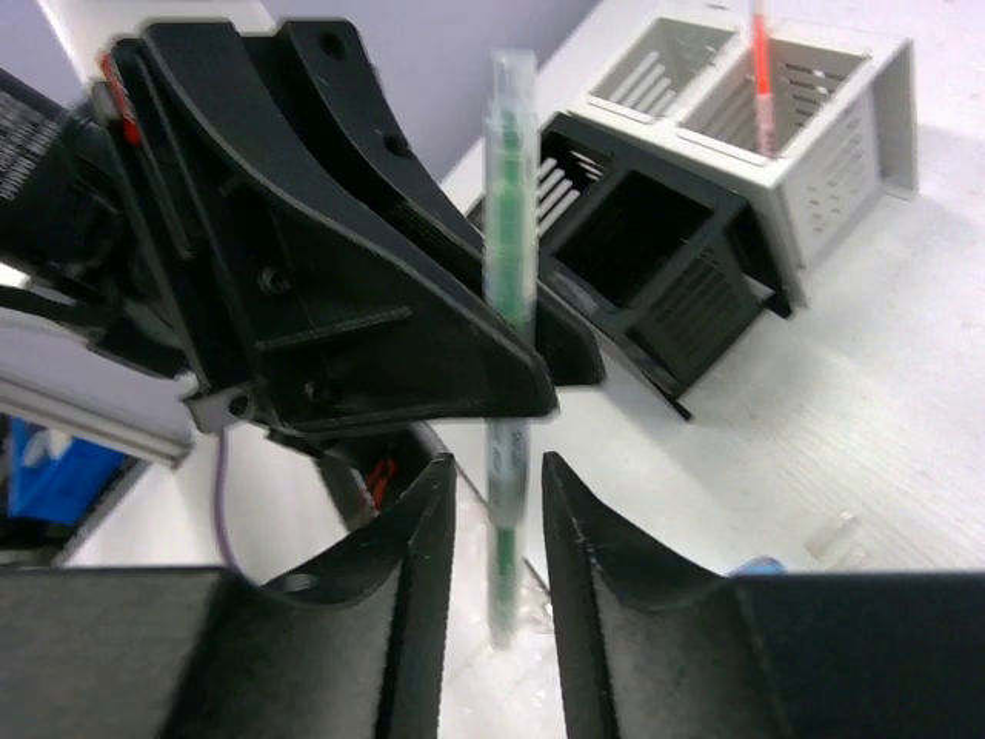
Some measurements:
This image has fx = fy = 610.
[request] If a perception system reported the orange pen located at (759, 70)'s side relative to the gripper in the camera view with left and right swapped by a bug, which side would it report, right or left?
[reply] Left
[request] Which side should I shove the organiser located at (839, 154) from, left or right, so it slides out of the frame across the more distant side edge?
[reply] Right
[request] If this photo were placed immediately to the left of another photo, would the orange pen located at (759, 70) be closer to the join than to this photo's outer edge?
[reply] Yes
